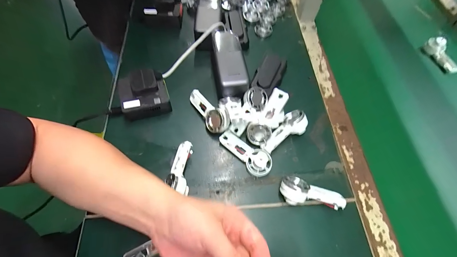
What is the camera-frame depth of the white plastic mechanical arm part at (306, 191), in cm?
31.2
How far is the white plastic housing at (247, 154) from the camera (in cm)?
34.2
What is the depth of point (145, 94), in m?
0.345
